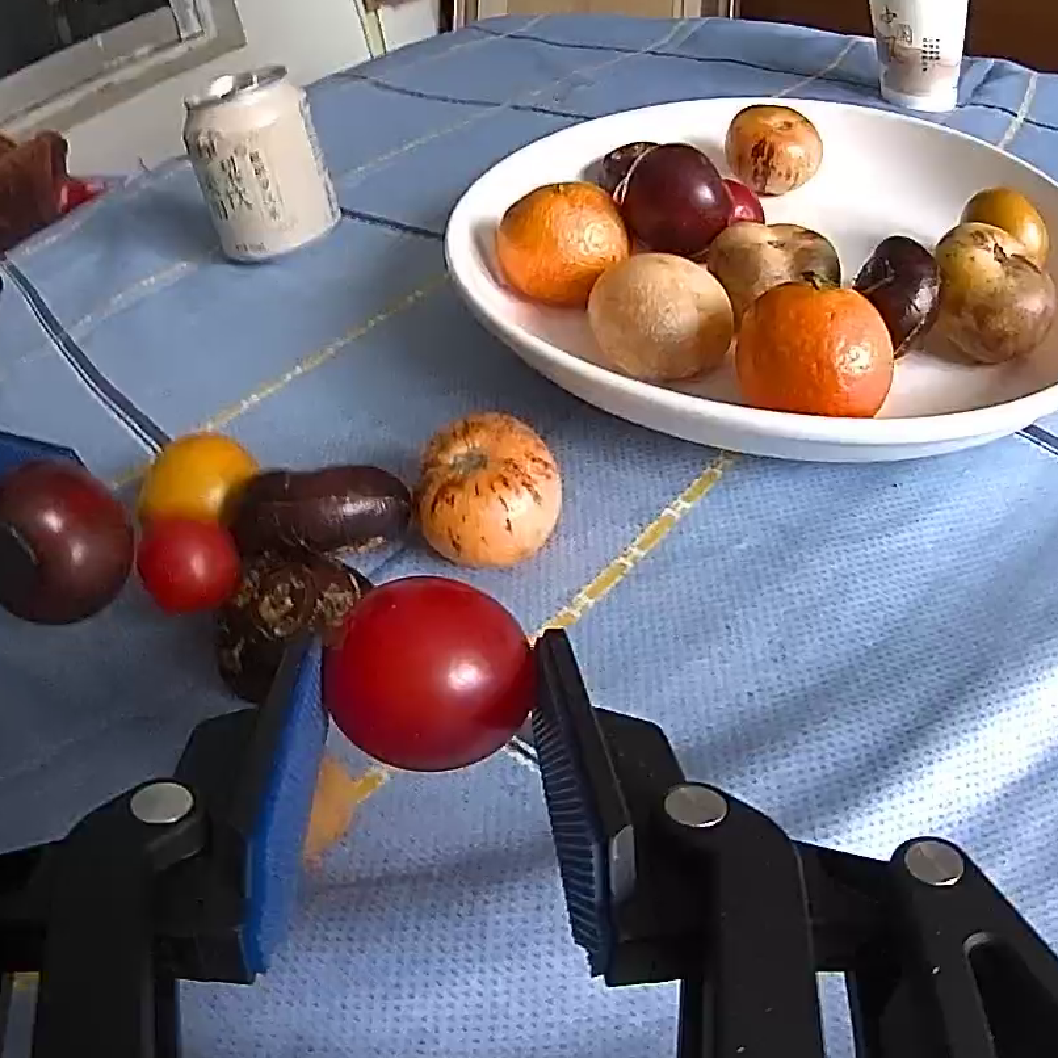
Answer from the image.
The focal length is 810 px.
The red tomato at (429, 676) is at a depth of 4.3 inches.
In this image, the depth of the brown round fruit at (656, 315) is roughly 9.0 inches.
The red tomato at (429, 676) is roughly 1.2 inches across.
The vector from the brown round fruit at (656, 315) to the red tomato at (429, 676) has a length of 6.1 inches.
